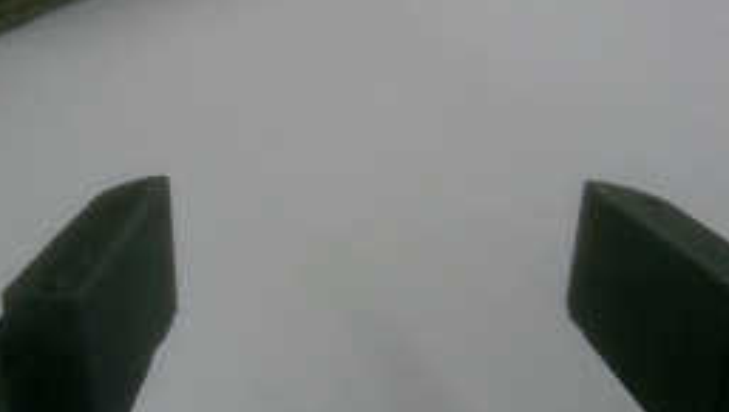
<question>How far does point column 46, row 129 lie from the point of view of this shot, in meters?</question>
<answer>Around 0.274m.</answer>
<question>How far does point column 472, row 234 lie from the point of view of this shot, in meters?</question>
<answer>Around 0.243m.</answer>
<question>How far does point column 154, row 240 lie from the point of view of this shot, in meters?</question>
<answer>Around 0.097m.</answer>
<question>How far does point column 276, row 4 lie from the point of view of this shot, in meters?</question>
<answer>Around 0.337m.</answer>
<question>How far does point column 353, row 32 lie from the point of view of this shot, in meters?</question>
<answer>Around 0.321m.</answer>
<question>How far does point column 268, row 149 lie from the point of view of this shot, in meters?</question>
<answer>Around 0.269m.</answer>
